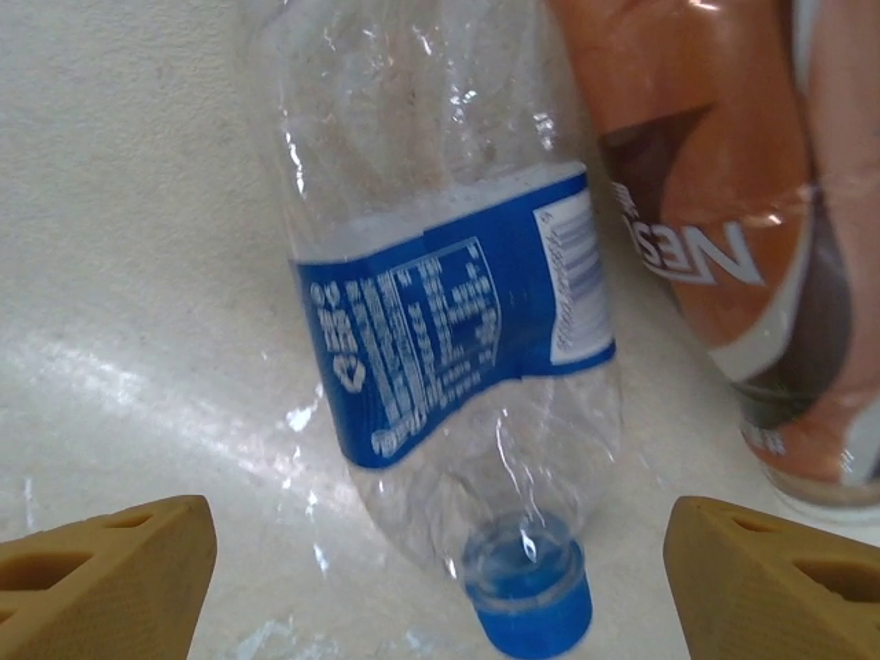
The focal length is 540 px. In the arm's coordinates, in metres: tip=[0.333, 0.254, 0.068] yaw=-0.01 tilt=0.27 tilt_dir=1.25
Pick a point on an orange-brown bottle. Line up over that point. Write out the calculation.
Orange-brown bottle: at (715, 234)
Spot straight below the gripper: (425, 409)
Offset right in the image ≈ 0.048 m
Offset up in the image ≈ 0.049 m
Image right, in the arm's axes = (cos(yaw), sin(yaw)) = (cos(-0.01), sin(-0.01)) = (1.000, -0.010)
Image up, in the arm's axes = (-sin(yaw), cos(yaw)) = (0.010, 1.000)
Move = offset right * image right + offset up * image up = 0.048 * (1.000, -0.010) + 0.049 * (0.010, 1.000) = (0.048, 0.049) m
Goal = tip + move = (0.333, 0.254) + (0.048, 0.049) = (0.381, 0.303) m
Distance to move = sqrt(0.048^2 + 0.049^2) = 0.069 m
Lined up before moving (within 0.02 m)? 0.069 >= 0.02, so no
